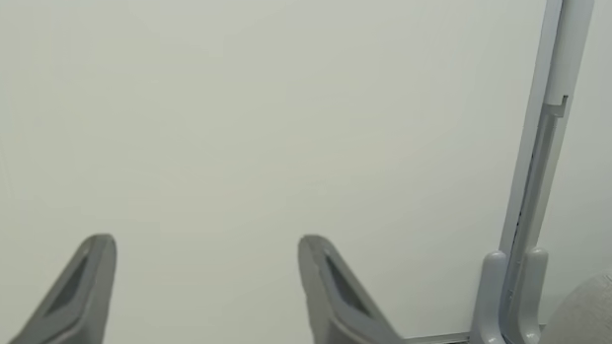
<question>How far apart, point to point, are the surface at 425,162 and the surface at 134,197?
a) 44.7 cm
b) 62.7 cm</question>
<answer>a)</answer>
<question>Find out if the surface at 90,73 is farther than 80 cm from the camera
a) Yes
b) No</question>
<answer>b)</answer>
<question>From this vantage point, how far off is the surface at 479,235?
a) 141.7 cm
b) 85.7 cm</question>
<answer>b)</answer>
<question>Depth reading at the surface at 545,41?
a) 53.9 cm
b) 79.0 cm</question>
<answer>b)</answer>
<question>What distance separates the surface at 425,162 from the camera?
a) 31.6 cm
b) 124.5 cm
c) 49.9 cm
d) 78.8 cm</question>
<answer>d)</answer>
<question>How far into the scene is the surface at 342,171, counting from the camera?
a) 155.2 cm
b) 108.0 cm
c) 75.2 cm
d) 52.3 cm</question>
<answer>c)</answer>
